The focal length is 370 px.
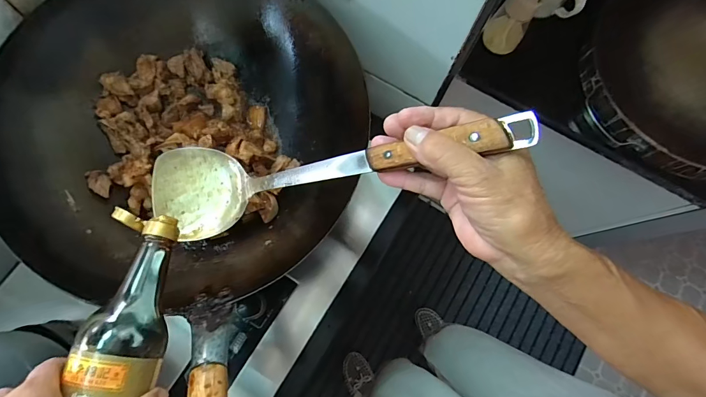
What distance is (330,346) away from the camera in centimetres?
122.4

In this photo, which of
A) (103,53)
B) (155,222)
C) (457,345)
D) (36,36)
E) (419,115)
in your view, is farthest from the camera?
(457,345)

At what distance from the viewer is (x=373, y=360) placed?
1234mm

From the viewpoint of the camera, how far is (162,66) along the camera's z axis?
52.0cm

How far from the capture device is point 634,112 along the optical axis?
0.63 m

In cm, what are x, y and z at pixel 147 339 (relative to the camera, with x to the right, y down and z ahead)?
(-16.9, 11.6, 30.3)

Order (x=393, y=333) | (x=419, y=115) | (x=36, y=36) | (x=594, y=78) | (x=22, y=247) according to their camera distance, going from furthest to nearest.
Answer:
(x=393, y=333) → (x=594, y=78) → (x=36, y=36) → (x=22, y=247) → (x=419, y=115)

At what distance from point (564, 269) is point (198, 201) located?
0.35m

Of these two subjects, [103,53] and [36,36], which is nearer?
[36,36]

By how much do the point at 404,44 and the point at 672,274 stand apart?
141.4 cm

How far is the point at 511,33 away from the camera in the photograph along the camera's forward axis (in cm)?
60.8

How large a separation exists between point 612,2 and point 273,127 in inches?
24.33

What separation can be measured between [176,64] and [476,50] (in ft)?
1.61

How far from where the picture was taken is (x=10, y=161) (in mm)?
408

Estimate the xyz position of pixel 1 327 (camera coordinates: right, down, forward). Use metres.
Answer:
(-0.525, 0.193, 0.547)

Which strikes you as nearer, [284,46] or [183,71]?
[284,46]

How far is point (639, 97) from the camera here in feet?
2.00

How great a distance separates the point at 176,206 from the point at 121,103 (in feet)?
0.73

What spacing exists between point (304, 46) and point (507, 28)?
343 mm

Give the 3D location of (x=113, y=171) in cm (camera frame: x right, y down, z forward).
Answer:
(-31.4, -3.6, 47.9)

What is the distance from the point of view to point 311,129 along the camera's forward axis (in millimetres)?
512

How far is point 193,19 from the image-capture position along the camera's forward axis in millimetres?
507

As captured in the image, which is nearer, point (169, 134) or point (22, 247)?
point (22, 247)
